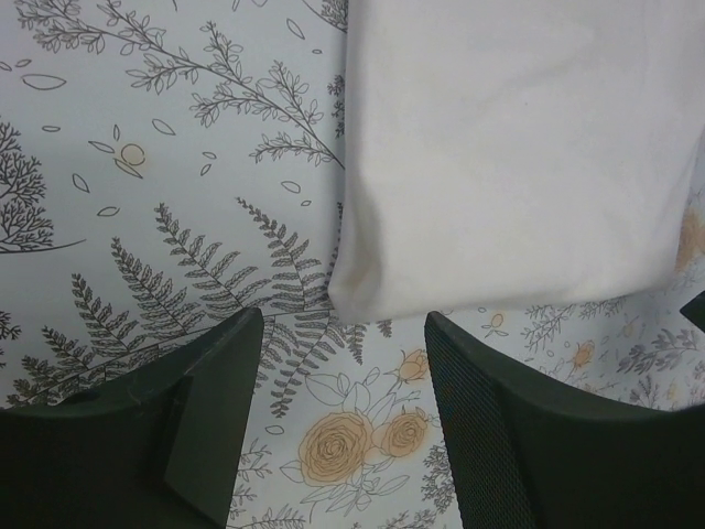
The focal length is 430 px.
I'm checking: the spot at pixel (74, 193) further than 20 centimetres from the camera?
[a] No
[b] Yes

[a]

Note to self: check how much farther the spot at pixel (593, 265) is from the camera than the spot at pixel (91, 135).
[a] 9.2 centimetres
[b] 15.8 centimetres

[a]

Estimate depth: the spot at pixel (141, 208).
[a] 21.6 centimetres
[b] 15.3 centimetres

[b]

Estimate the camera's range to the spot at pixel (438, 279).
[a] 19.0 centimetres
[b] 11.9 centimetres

[a]

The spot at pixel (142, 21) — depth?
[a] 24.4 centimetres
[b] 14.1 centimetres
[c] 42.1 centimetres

[b]

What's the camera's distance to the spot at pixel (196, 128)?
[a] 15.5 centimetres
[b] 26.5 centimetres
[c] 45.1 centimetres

[a]

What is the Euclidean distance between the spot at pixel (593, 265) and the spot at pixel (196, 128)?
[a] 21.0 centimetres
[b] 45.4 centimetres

[a]

